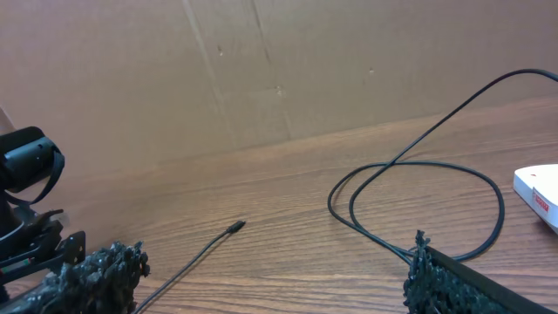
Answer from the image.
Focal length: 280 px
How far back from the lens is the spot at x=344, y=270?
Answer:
30.2 centimetres.
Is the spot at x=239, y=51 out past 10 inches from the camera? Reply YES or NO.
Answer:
YES.
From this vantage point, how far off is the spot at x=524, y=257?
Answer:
25.8 centimetres.
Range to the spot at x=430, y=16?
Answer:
49.4 centimetres.
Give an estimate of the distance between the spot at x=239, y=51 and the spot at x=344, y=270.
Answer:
47.7 centimetres.
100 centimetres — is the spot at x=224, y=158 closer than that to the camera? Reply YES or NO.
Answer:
YES.
